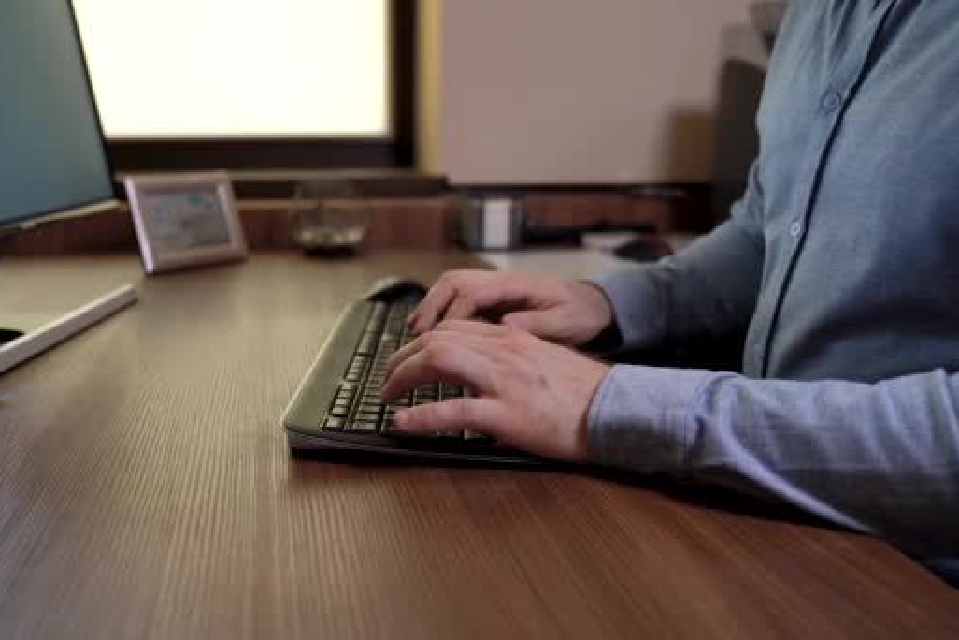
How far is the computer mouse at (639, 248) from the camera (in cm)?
131.1
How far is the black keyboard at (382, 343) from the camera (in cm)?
59.9
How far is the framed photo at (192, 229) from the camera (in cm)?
126.6
